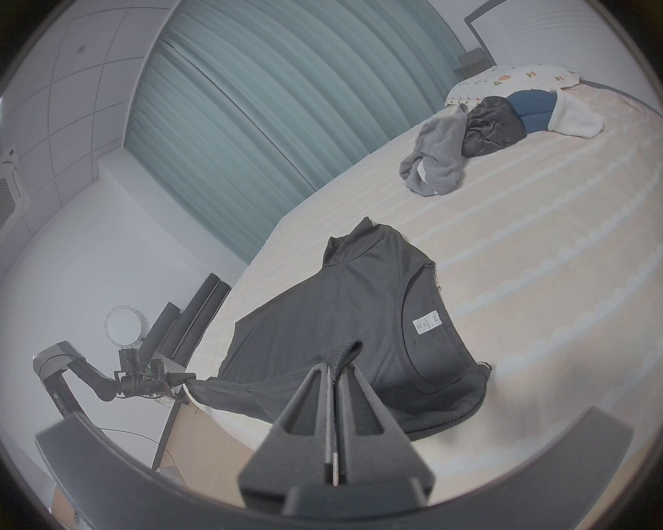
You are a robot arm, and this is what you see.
the camera and the spot at (324,298) less than 91 centimeters apart?
Yes
Compute the depth of the spot at (317,380) in camera coordinates. Round it.
Roughly 7 centimeters
Okay, the spot at (254,268) versus the spot at (464,198): which one's closer to the camera?
The spot at (464,198)
How far is the spot at (467,401) from me, looking through this camera? Round it.
Roughly 12 centimeters
Distance from the spot at (467,401) to the spot at (294,122)? Round it.
Roughly 184 centimeters
is the camera less than 200 centimeters away from the spot at (294,122)
Yes
Checking: how far is the spot at (230,172) from my camera right now? Round it.
Roughly 171 centimeters
